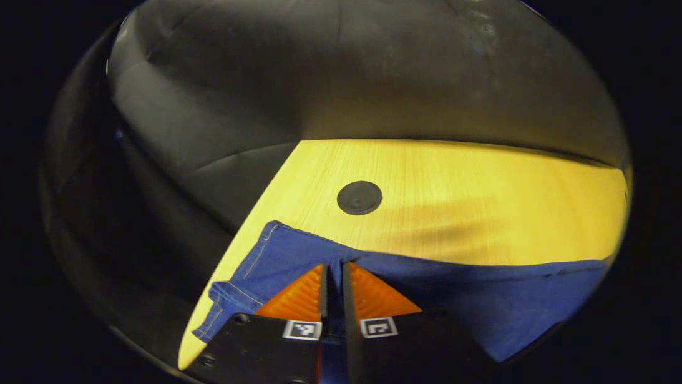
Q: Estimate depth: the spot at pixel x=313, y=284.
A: Approx. 109 millimeters
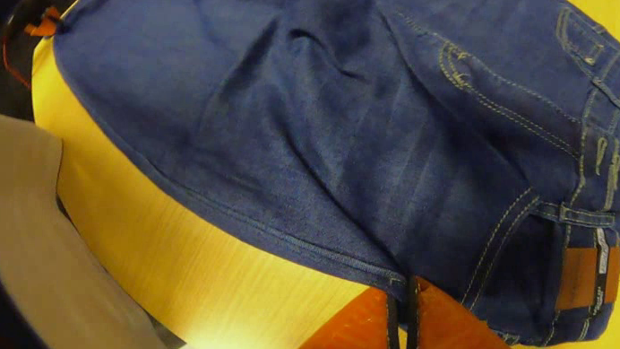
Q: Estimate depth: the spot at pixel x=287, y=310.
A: Approx. 155 millimeters
